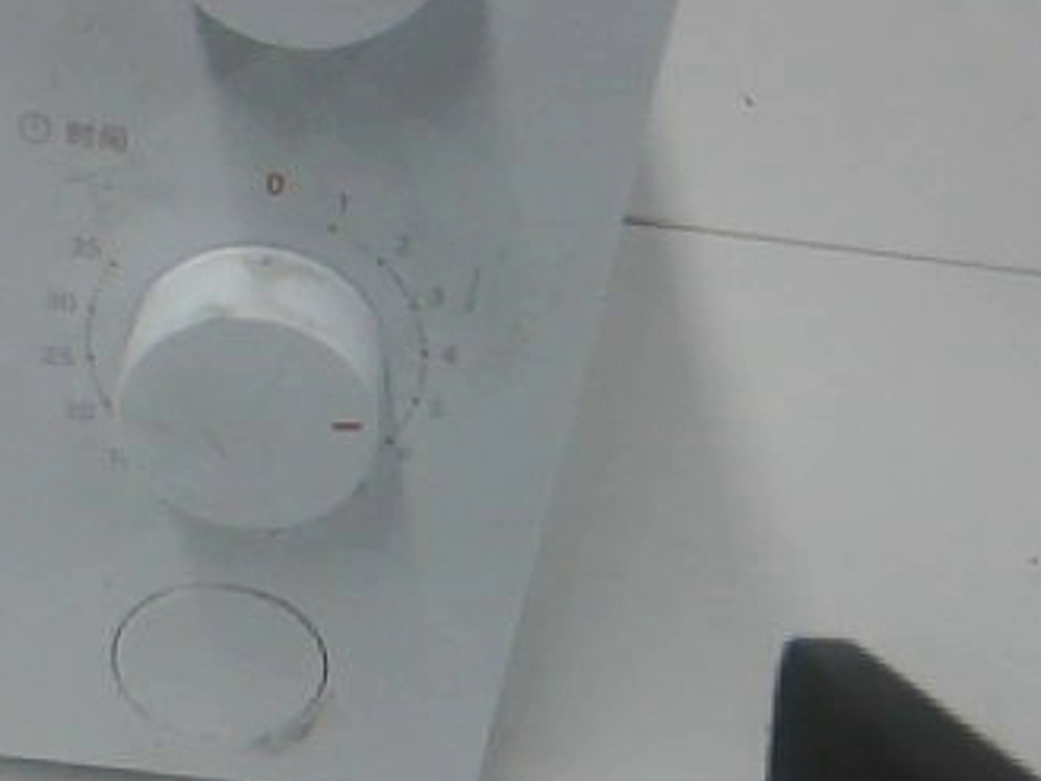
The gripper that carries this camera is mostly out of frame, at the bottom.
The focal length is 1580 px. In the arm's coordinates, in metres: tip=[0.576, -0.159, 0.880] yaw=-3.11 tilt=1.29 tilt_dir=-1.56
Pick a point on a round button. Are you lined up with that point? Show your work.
Round button: pixel (220, 665)
Where the gripper would land if lowered straight down: below the picture
Error right in the picture ≈ -0.006 m
Error up in the picture ≈ 0.099 m
Picture right, in the arm's axes = (cos(yaw), sin(yaw)) = (cos(-3.11), sin(-3.11)) = (-1.000, -0.032)
Picture up, in the arm's axes = (-sin(yaw), cos(yaw)) = (0.032, -1.000)
Move = error right · picture right + error up · picture up = -0.006 · (-1.000, -0.032) + 0.099 · (0.032, -1.000) = (0.009, -0.099) m
New position = tip + move = (0.576, -0.159) + (0.009, -0.099) = (0.585, -0.258) m
Length of the move = √(0.009² + (-0.099)²) = 0.099 m
Lined up (within 0.02 m)? 0.099 ≥ 0.02, so no
